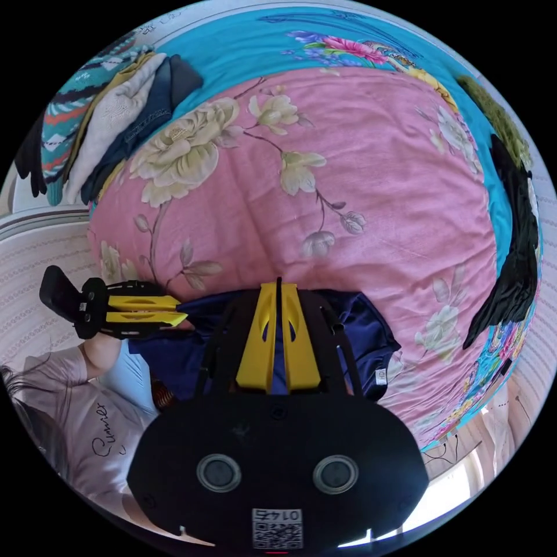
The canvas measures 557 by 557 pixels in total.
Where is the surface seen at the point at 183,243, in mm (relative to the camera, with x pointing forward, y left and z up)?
(209, 139, 60)

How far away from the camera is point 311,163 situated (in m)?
0.166

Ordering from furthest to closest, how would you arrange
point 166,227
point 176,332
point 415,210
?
point 176,332, point 166,227, point 415,210

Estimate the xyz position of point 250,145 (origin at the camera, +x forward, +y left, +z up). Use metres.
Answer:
(0.169, 0.039, 0.185)

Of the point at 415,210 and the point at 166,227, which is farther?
the point at 166,227

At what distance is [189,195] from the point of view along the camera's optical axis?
0.190 metres

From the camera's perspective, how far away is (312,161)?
0.539ft

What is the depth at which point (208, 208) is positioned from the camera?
0.197 m

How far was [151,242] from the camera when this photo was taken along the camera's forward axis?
20.6 centimetres

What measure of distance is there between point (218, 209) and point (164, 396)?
911mm

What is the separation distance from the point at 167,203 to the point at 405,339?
1.457 feet

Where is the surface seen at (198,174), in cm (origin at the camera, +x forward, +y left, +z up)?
(18.3, 11.5, 15.7)

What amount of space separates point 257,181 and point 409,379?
46.9 cm

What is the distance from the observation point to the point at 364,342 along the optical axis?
220mm

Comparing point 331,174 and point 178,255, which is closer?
point 331,174

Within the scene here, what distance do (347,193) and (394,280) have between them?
0.134 meters

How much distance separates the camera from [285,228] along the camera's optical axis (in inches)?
7.64

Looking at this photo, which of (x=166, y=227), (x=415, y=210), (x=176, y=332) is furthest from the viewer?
(x=176, y=332)

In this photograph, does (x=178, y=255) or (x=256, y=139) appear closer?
(x=256, y=139)

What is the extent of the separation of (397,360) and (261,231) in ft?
1.072

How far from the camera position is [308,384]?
0.190 ft

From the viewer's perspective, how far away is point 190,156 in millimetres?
175

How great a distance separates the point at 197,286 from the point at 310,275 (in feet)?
0.537
